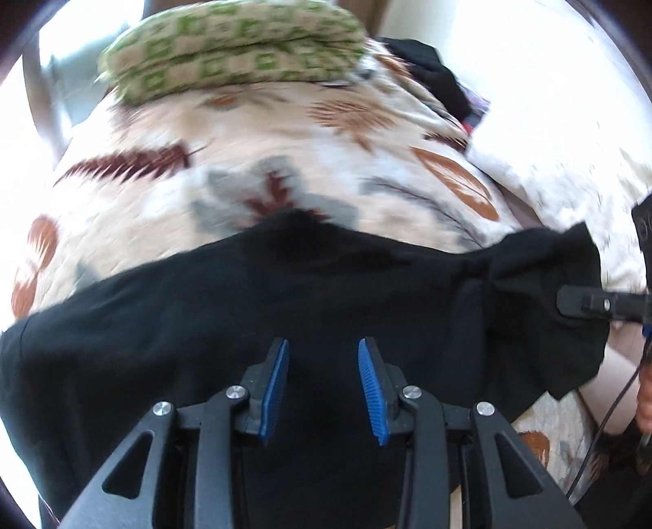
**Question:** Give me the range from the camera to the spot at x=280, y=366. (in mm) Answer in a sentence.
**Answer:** The z-distance from the camera to the spot at x=280, y=366 is 95 millimetres.

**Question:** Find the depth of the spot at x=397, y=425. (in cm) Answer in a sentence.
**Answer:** From the viewpoint of this photo, the spot at x=397, y=425 is 6.5 centimetres away.

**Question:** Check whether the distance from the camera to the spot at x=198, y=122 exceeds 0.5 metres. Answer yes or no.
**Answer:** no

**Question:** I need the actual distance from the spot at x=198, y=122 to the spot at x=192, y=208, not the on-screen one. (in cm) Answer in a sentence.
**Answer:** The direct distance between the spot at x=198, y=122 and the spot at x=192, y=208 works out to 14.9 centimetres.

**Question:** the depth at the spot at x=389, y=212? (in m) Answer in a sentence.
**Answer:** Seen from the camera, the spot at x=389, y=212 lies at a depth of 0.226 metres.

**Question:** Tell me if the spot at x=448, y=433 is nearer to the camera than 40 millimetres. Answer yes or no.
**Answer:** no

